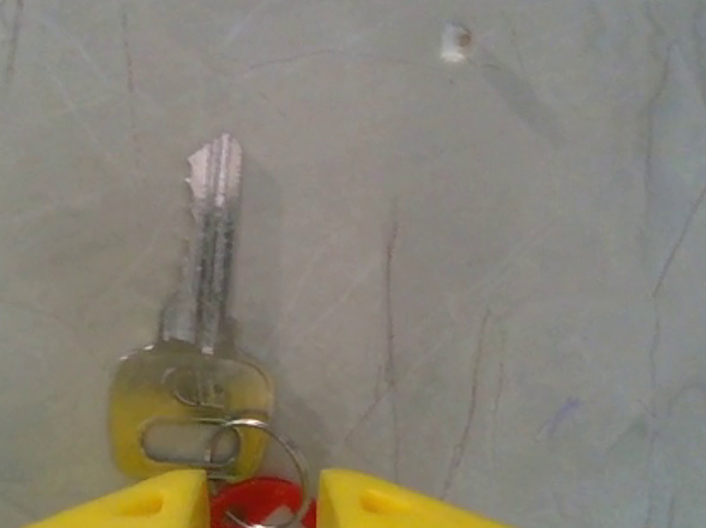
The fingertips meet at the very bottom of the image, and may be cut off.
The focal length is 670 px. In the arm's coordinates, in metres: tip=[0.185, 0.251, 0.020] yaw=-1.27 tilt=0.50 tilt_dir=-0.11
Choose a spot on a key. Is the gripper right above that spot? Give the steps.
Key: pixel (190, 380)
Going straight down, the gripper lands at: (248, 479)
Gap right in the image: about -0.009 m
Gap up in the image: about 0.015 m
Image right, in the arm's axes = (cos(yaw), sin(yaw)) = (cos(-1.27), sin(-1.27)) = (0.296, -0.955)
Image up, in the arm's axes = (-sin(yaw), cos(yaw)) = (0.955, 0.296)
Move = gap right * image right + gap up * image up = -0.009 * (0.296, -0.955) + 0.015 * (0.955, 0.296) = (0.012, 0.013) m
Target = tip + move = (0.185, 0.251) + (0.012, 0.013) = (0.197, 0.264) m
Length of the move = sqrt(0.012^2 + 0.013^2) = 0.018 m
Lined up (within 0.02 m)? 0.018 < 0.02, so yes
